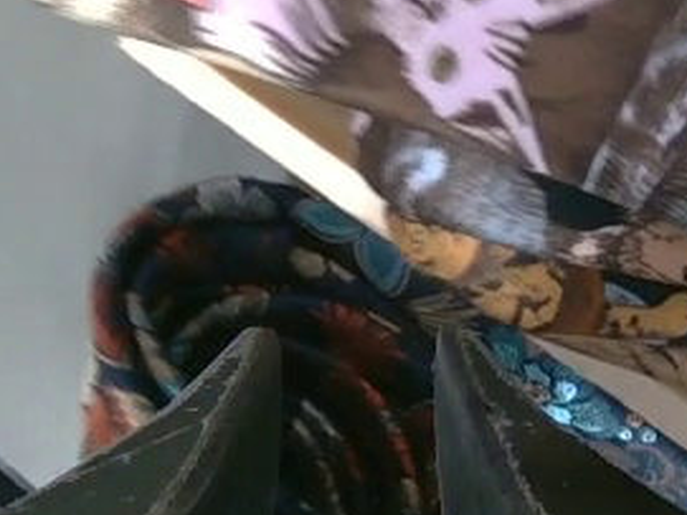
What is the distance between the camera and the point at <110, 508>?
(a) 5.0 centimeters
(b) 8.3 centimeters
b
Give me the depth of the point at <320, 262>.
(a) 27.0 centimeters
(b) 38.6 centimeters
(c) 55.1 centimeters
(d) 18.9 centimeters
d
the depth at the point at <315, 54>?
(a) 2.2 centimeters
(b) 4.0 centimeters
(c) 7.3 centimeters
c
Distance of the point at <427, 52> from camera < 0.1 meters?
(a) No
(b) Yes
b
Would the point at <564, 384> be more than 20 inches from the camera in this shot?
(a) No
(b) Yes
a
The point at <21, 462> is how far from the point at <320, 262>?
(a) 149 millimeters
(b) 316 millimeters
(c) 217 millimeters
c
